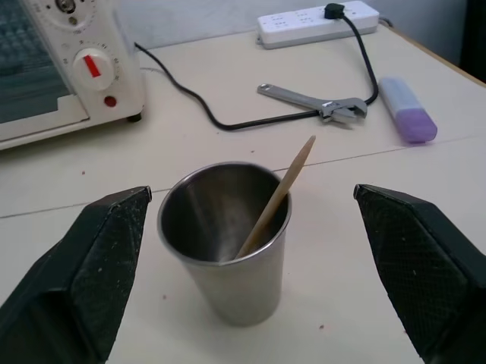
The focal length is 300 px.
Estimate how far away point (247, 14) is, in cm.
56.7
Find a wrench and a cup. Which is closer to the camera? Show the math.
Wrench: at (314, 101), depth ≈ 35.7 cm
Cup: at (226, 243), depth ≈ 19.4 cm
Depths: 19.4 < 35.7
Closer: cup
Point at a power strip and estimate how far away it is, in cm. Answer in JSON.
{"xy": [318, 22], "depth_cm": 50.3}
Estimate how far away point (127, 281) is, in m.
0.079
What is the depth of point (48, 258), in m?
0.060
